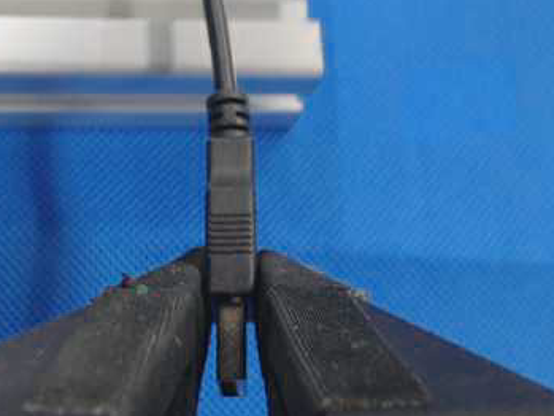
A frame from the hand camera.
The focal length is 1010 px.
Give the depth of the point at [69, 170] relative to the camera. In inches, please.
Answer:
The point at [69, 170] sits about 7.9 inches away.
Tell me the distance from the viewpoint to the point at [51, 116]. In inches, please.
Answer:
The depth is 7.8 inches.
Give me the direct distance from the point at [69, 170] to the point at [348, 369]. In inches, please.
Answer:
I'd say 4.8 inches.
Compare the point at [262, 77] with the point at [348, 369]: which one is closer to the camera?
Answer:
the point at [348, 369]
